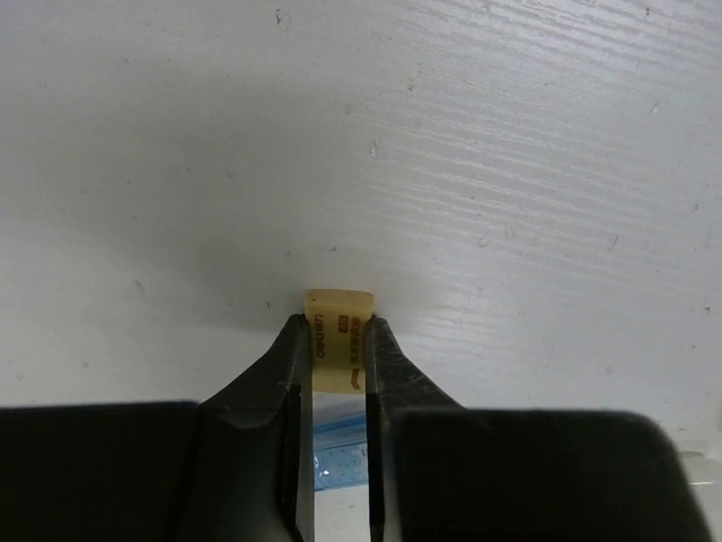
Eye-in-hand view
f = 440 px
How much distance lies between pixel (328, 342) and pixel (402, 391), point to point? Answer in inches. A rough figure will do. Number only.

2

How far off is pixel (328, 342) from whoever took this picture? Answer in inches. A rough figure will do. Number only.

6

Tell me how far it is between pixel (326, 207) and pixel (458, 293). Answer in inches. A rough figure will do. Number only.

2

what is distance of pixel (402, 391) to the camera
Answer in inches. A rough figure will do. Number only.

3

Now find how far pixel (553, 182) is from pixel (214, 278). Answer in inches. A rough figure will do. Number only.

4

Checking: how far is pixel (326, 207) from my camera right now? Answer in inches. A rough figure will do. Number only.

5

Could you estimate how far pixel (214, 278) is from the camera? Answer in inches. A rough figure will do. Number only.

6

